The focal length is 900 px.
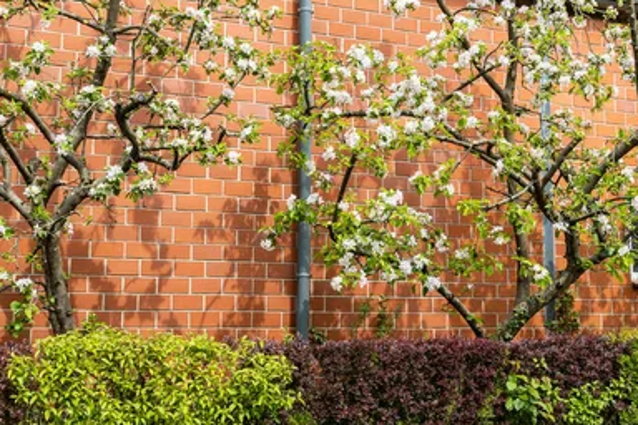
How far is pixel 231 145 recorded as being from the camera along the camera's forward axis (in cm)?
758

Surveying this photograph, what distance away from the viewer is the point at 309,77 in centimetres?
714

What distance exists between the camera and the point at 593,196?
7.57 metres

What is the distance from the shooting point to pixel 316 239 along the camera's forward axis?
25.5 ft

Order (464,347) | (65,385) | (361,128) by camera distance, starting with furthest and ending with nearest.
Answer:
1. (361,128)
2. (464,347)
3. (65,385)

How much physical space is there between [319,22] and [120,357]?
3826 mm

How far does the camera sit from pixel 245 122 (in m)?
6.88

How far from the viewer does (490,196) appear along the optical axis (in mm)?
8643

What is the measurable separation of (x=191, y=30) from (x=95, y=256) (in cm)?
191

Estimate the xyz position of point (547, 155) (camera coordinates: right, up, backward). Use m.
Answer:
(1.86, 0.47, -7.28)

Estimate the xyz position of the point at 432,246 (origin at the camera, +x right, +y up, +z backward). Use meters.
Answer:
(0.97, -0.29, -7.66)

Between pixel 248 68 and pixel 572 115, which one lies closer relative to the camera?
pixel 248 68

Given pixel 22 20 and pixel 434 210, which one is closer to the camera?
pixel 22 20

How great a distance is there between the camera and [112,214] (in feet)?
23.4

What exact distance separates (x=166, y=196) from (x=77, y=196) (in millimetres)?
956

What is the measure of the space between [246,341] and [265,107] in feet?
8.11

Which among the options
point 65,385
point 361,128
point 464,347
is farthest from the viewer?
point 361,128

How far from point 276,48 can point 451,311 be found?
2860 millimetres

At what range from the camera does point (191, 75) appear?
294 inches

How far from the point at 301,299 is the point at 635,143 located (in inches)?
119

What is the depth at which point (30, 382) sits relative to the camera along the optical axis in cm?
545

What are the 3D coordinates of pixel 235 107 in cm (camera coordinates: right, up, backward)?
(-71, 89, -762)

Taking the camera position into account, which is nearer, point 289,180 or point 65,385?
point 65,385
